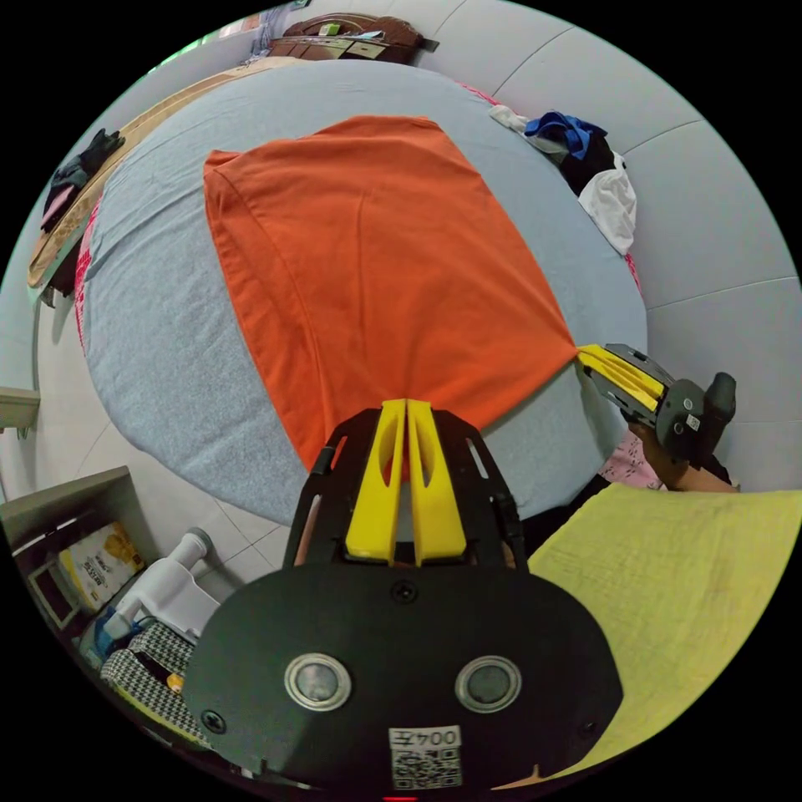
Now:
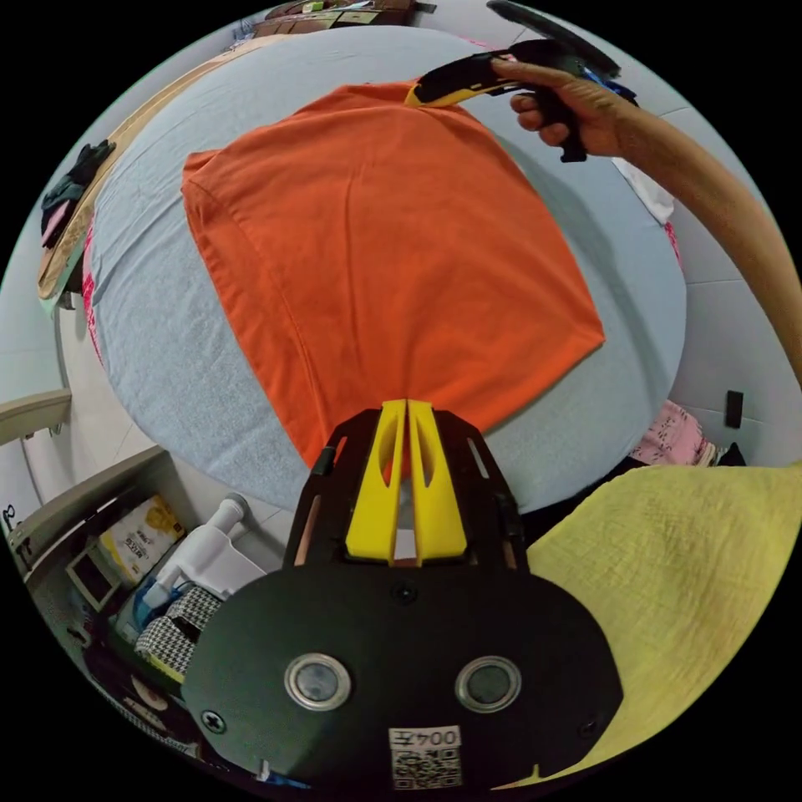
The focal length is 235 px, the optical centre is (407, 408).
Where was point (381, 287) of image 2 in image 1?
[387, 290]
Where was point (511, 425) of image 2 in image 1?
[503, 428]
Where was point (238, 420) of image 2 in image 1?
[226, 412]
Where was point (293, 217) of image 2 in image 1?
[310, 220]
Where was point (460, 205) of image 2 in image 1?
[454, 231]
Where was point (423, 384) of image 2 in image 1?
[424, 383]
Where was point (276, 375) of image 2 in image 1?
[277, 363]
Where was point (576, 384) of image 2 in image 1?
[556, 392]
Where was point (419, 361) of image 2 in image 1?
[421, 359]
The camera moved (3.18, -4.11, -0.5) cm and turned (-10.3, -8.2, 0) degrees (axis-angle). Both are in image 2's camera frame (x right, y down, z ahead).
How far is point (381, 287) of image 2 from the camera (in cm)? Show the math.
In image 1: (387, 290)
Lens distortion: too large to triangulate
Estimated depth ≈ 18.7 cm
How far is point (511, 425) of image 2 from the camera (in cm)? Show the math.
In image 1: (503, 428)
Lens distortion: small
With the camera's turn undone = (503, 428) rotated by (10.3, 8.2, 0) degrees = (545, 385)
Parallax in y = 385 − 425 = -40 px
Pixels from centre = 385 − 408 = -23 px
Depth = (focal length × move down − pixels from centre × move ahead) / parallax = (235 × (-4.11) − (-23) × (-0.5)) / (-40) = (-965.85 − 11.5) / (-40) = -977.35 / (-40) = 24.4 cm
